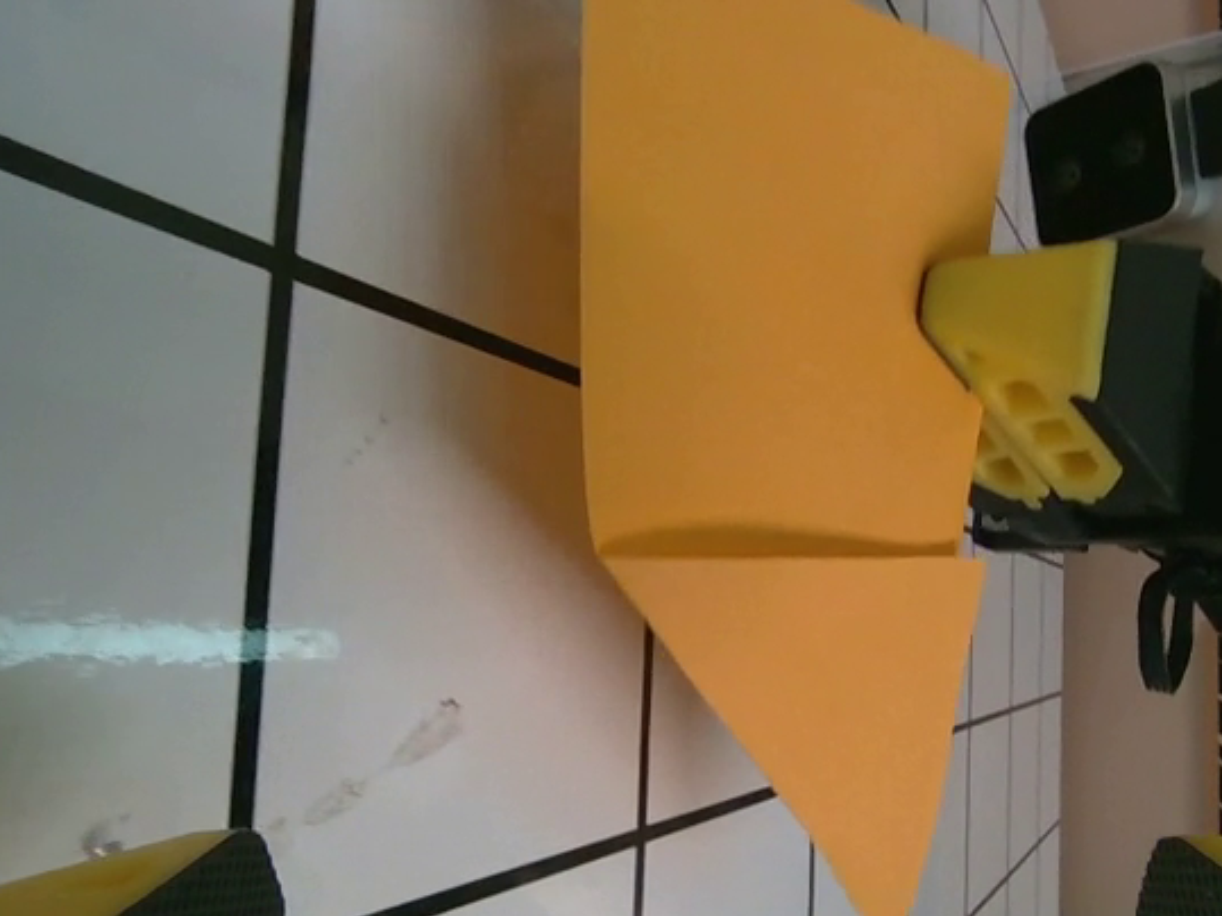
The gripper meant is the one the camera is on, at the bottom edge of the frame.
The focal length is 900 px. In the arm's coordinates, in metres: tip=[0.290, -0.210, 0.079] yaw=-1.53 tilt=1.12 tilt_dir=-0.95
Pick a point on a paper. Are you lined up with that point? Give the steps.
Paper: pixel (787, 157)
Where the gripper would land if it went straight down: (283, 798)
Error right in the picture ≈ 0.062 m
Error up in the picture ≈ 0.111 m
Picture right, in the arm's axes = (cos(yaw), sin(yaw)) = (cos(-1.53), sin(-1.53)) = (0.041, -0.999)
Picture up, in the arm's axes = (-sin(yaw), cos(yaw)) = (0.999, 0.041)
Move = error right × picture right + error up × picture up = 0.062 × (0.041, -0.999) + 0.111 × (0.999, 0.041) = (0.113, -0.057) m
Goal = tip + move = (0.290, -0.210) + (0.113, -0.057) = (0.403, -0.267) m
Distance to move = √(0.113² + (-0.057)²) = 0.127 m
Lined up (within 0.02 m)? 0.127 ≥ 0.02, so no
